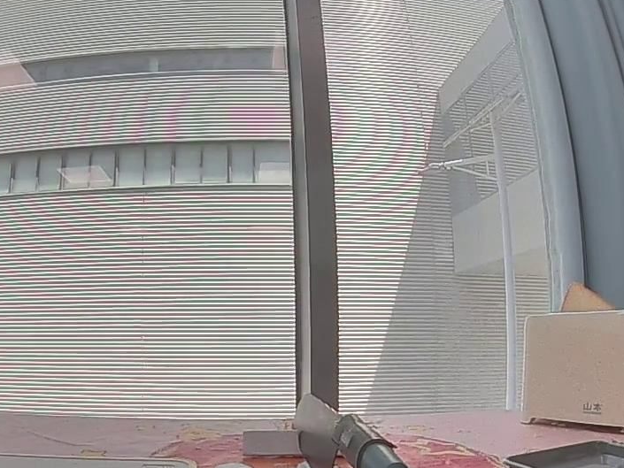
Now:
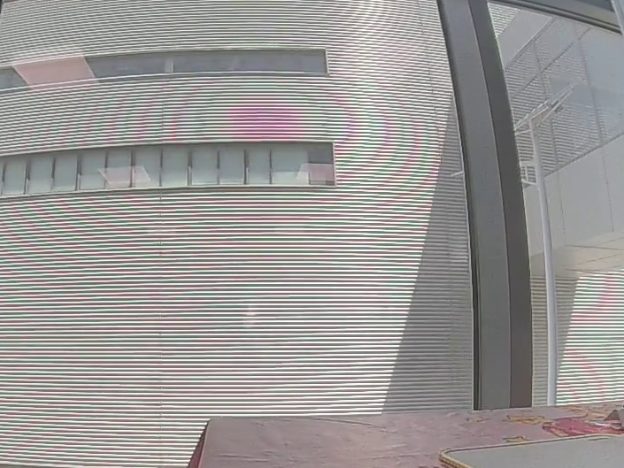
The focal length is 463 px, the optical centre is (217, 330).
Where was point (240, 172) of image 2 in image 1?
[68, 180]
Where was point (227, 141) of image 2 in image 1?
[58, 149]
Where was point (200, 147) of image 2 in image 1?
[33, 156]
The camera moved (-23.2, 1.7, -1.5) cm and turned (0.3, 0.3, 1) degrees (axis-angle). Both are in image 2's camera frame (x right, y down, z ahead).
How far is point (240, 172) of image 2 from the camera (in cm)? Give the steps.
In image 1: (68, 180)
Lens distortion: too large to triangulate
Estimated depth ~ 59.2 cm
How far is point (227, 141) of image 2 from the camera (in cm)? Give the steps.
In image 1: (58, 149)
Lens distortion: too large to triangulate
Estimated depth ~ 59.2 cm
